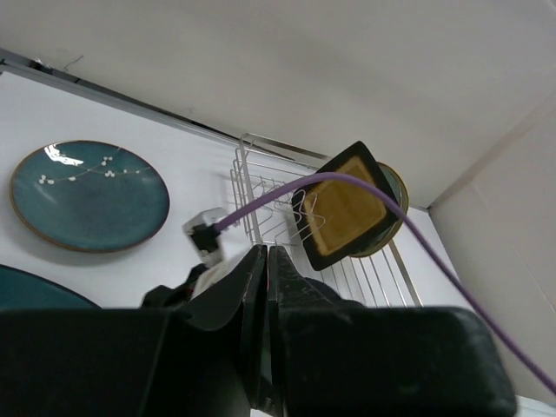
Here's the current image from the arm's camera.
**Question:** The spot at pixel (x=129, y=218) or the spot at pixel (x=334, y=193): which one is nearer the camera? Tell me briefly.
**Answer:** The spot at pixel (x=129, y=218) is nearer.

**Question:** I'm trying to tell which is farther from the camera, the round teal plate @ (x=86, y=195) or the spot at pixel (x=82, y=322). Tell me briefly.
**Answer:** The round teal plate @ (x=86, y=195) is deeper.

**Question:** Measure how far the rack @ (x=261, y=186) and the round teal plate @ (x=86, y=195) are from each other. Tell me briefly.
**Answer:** It's about 34.0 centimetres.

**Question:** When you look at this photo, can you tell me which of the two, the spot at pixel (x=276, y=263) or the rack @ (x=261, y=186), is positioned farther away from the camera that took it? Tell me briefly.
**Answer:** The rack @ (x=261, y=186) is the more distant one.

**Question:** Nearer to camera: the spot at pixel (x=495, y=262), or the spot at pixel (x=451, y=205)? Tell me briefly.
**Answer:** I'd say the spot at pixel (x=495, y=262).

